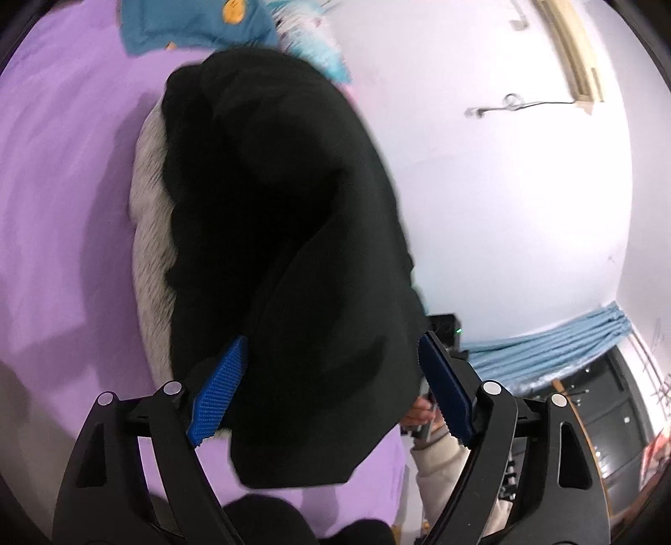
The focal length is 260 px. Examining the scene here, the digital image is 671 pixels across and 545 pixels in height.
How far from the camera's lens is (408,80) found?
1.104 metres

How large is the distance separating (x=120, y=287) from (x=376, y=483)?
3.552 ft

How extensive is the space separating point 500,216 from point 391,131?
0.861 metres

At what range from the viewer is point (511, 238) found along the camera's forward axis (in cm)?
141.5

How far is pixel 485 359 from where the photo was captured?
65.37 inches

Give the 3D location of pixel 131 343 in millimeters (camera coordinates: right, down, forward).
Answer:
(-264, 94, 259)

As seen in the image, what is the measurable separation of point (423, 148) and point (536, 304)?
1.499 m

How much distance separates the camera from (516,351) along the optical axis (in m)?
1.552

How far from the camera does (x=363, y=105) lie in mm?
1237

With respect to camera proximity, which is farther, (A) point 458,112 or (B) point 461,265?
(B) point 461,265

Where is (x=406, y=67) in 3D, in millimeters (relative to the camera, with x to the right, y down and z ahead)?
(420, -1141, 1062)

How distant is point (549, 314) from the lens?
157.5 cm

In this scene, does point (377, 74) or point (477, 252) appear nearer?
point (377, 74)

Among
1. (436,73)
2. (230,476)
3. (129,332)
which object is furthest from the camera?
(436,73)

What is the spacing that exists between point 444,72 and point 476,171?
0.626 metres

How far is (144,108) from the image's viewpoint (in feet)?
0.933

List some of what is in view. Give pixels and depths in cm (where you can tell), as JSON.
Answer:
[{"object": "large black garment", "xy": [285, 235]}, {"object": "purple bed", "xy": [63, 210]}, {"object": "blue curtain", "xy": [545, 348], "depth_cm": 142.0}]

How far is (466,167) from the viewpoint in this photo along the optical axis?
1.287m
